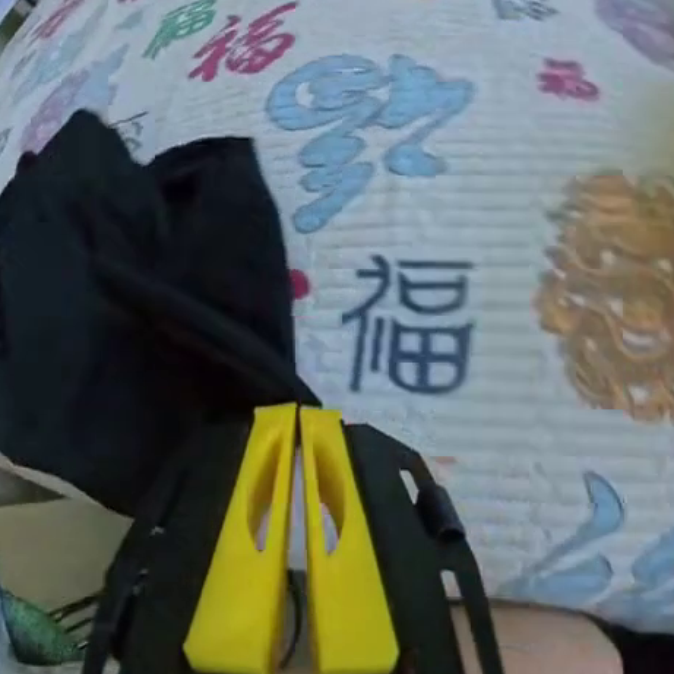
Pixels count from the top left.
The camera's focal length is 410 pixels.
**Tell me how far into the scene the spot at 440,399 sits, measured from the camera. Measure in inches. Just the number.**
10

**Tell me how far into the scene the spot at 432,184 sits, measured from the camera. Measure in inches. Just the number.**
11

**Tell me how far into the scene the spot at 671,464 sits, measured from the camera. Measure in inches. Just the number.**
8

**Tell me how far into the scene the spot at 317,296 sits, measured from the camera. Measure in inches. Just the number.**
11

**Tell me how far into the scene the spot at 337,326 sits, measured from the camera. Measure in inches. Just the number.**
11

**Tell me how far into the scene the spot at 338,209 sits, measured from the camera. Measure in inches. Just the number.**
12

